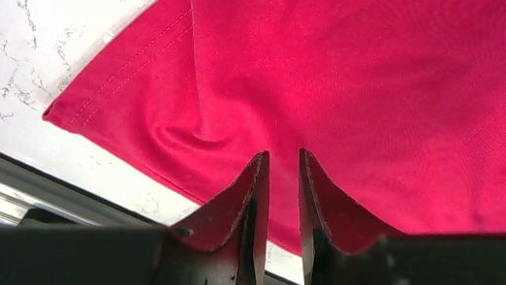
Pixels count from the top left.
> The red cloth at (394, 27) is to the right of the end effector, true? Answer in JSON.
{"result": true}
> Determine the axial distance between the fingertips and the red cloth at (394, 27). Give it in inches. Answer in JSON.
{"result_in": 2.7}
